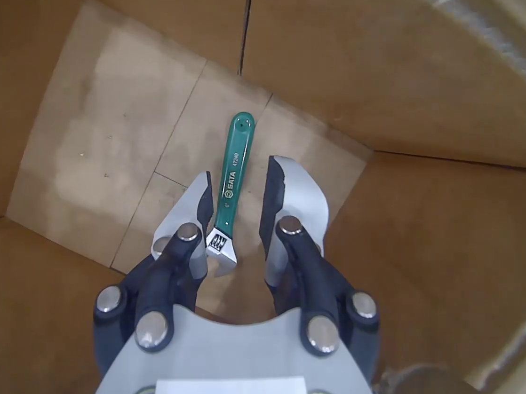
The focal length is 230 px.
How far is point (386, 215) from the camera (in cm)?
16.0
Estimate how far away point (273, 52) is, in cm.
11.8
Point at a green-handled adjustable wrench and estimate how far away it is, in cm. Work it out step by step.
Location: (220, 246)
Endpoints: (218, 275), (240, 113)
Size in pixels = sqrt((240 - 218)^2 + (275 - 113)^2) = 163 px
Real size ≈ 15.6 cm
Depth = focal length * real size / size in pixels = 230 * 15.6 / 163 = 22.0 cm
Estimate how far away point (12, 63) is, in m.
0.156
